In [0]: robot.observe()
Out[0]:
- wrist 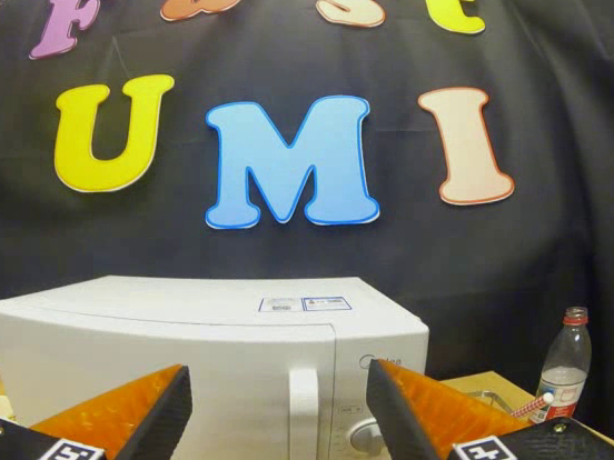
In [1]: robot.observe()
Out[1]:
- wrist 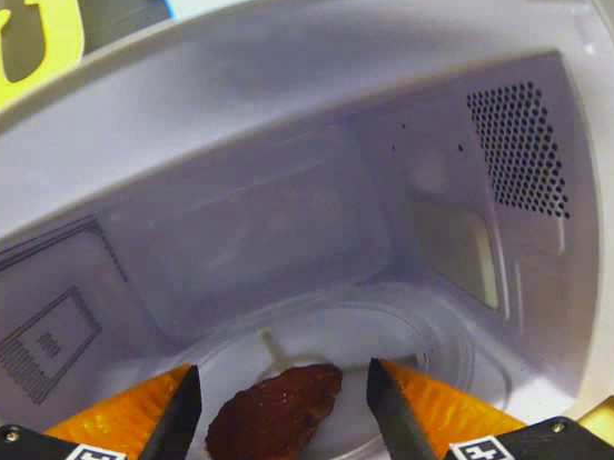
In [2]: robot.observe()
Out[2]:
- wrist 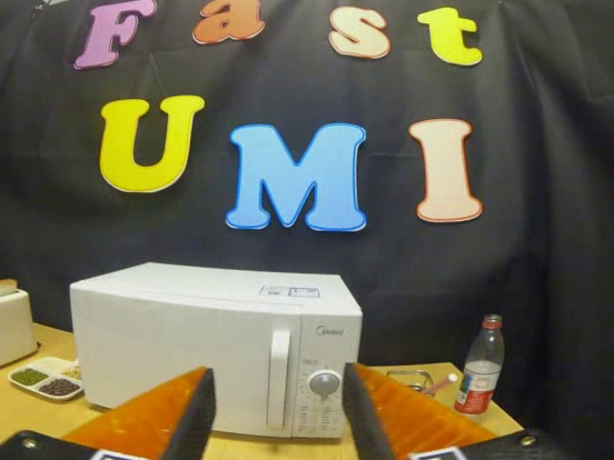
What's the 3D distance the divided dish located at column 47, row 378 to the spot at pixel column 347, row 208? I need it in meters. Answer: about 0.765 meters
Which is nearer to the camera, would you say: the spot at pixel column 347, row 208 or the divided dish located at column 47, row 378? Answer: the divided dish located at column 47, row 378
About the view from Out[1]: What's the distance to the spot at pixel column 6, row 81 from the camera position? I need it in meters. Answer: about 0.383 meters
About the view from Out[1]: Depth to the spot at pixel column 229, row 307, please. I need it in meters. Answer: about 0.325 meters
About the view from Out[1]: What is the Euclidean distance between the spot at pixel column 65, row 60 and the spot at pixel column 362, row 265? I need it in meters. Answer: about 0.527 meters
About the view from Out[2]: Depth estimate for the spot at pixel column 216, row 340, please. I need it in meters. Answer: about 0.415 meters
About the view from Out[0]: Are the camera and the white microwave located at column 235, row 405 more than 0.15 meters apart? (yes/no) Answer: yes
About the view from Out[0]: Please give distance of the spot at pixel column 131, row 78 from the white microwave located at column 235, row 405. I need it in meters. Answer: about 0.826 meters
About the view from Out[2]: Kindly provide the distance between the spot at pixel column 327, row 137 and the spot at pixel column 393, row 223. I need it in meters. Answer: about 0.293 meters
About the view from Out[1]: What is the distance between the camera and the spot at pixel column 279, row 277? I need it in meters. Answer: about 0.328 meters
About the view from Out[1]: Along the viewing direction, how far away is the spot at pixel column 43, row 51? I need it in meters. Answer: about 0.388 meters
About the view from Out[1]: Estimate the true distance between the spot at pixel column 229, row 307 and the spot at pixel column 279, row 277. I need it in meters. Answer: about 0.057 meters
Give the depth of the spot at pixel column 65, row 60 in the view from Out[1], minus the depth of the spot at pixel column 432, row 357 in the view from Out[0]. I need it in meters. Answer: -0.219 meters
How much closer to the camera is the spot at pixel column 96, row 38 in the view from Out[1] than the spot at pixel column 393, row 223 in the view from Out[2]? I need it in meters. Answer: 0.441 meters
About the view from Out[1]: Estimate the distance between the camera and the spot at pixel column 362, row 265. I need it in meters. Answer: about 0.333 meters
